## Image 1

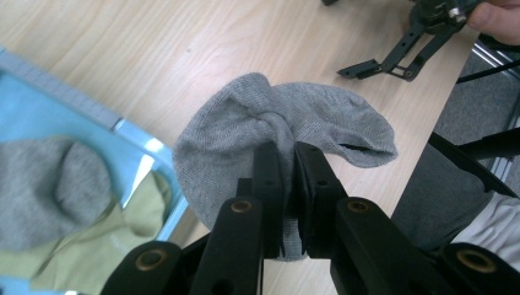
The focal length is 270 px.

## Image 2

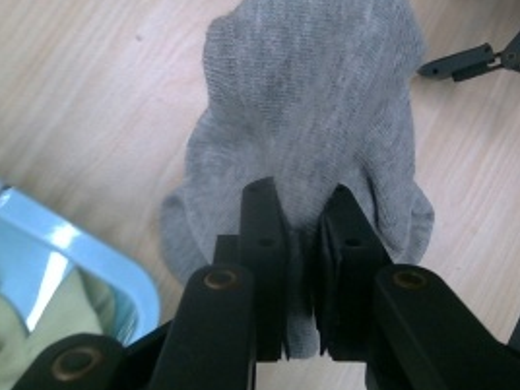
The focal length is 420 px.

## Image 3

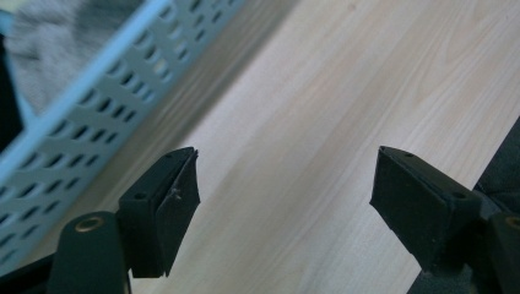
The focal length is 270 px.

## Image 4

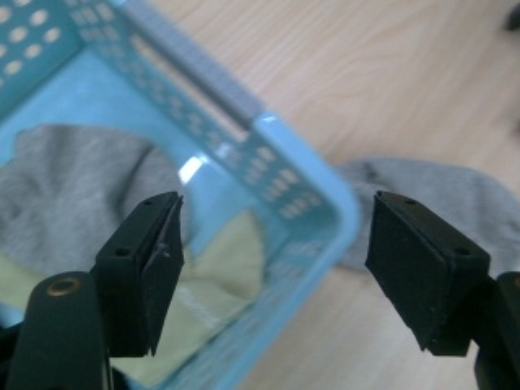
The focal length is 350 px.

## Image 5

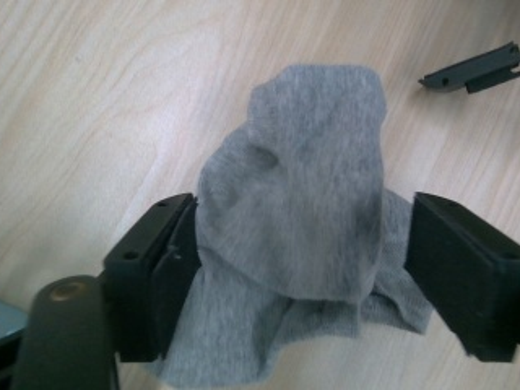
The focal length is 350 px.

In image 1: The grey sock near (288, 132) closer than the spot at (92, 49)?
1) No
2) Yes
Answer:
2) Yes
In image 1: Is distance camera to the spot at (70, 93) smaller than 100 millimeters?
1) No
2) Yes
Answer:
1) No
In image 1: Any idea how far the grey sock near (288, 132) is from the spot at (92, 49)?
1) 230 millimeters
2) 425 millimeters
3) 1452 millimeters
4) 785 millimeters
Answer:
1) 230 millimeters
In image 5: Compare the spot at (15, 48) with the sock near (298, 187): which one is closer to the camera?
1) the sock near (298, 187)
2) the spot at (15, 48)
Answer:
1) the sock near (298, 187)
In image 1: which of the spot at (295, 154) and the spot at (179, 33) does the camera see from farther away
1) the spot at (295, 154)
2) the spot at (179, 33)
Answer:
2) the spot at (179, 33)
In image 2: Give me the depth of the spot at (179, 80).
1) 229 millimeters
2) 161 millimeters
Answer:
1) 229 millimeters
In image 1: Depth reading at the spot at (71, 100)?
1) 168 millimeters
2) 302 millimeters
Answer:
1) 168 millimeters
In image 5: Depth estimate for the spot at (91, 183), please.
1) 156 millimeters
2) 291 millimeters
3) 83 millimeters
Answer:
1) 156 millimeters
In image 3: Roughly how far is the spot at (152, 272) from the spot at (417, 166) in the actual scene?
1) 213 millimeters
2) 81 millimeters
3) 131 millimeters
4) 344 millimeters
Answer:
2) 81 millimeters
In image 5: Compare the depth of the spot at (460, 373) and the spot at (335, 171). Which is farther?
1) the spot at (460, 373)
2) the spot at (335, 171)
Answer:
1) the spot at (460, 373)
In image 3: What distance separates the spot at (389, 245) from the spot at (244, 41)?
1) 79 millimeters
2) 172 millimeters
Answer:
2) 172 millimeters
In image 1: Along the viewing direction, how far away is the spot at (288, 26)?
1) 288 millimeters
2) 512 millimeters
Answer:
1) 288 millimeters
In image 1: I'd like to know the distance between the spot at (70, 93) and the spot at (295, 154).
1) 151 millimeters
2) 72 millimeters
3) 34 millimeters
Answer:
1) 151 millimeters
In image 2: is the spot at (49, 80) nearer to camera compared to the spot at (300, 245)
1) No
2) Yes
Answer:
1) No
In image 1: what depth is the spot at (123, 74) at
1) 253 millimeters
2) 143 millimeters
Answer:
1) 253 millimeters
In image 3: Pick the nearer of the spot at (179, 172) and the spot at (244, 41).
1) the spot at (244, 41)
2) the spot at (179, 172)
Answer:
2) the spot at (179, 172)
